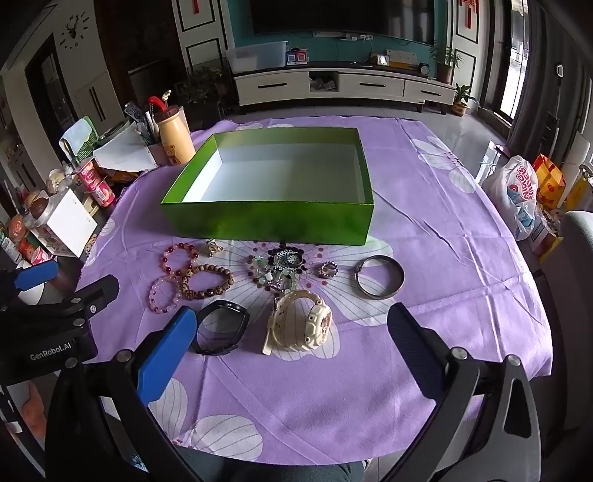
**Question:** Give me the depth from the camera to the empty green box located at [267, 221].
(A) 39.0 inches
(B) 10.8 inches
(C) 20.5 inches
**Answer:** (B) 10.8 inches

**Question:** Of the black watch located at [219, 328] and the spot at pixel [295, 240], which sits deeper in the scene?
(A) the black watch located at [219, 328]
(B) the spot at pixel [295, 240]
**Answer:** (B) the spot at pixel [295, 240]

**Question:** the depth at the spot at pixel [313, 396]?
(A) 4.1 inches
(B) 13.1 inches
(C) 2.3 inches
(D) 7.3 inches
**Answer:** (D) 7.3 inches

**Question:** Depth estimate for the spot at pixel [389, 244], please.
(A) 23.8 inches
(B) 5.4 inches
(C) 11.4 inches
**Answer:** (C) 11.4 inches

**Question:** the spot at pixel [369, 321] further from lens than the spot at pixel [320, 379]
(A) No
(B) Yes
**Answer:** (B) Yes

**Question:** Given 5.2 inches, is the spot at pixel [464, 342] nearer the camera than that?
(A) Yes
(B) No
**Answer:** (B) No

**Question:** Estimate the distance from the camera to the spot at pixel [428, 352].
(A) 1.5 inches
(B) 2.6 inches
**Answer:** (B) 2.6 inches

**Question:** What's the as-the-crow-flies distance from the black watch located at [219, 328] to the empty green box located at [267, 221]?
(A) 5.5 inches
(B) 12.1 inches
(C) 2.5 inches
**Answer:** (A) 5.5 inches

